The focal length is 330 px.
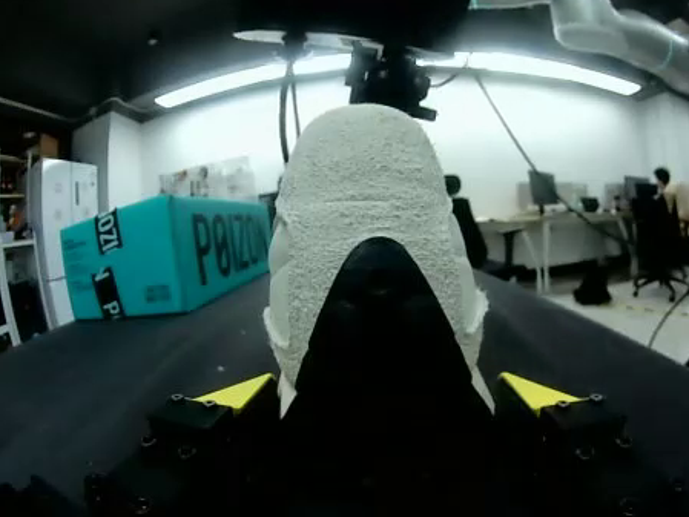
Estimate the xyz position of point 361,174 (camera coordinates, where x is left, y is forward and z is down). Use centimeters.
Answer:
(-0.4, 8.1, -2.2)

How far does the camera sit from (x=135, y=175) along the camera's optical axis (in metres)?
3.273

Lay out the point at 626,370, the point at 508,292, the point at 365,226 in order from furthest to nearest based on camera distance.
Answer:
the point at 508,292
the point at 626,370
the point at 365,226

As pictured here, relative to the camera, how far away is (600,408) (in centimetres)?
5.7

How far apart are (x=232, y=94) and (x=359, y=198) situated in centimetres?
396.3

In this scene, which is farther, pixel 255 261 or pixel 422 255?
pixel 255 261

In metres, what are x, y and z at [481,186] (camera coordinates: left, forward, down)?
(-1.434, 3.176, -0.783)

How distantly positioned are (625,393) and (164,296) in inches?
18.77

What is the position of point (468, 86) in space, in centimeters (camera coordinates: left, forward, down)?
(-134.1, 311.2, -197.5)

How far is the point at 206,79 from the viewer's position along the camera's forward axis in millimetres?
2724

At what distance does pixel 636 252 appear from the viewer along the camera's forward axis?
2.414 metres

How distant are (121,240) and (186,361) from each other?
10.87 inches

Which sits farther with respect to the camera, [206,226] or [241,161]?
[241,161]

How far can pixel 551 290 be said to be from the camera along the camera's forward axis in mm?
2715

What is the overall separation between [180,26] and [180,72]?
62.1cm

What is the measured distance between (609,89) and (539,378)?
5.013m

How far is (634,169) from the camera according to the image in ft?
9.774

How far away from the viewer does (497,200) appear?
3175 millimetres

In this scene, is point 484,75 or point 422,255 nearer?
point 422,255

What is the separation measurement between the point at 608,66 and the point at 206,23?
470.1 centimetres

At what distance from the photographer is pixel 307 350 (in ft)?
0.250

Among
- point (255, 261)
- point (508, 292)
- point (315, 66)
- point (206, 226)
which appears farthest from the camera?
point (315, 66)

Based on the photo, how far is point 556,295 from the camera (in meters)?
2.583
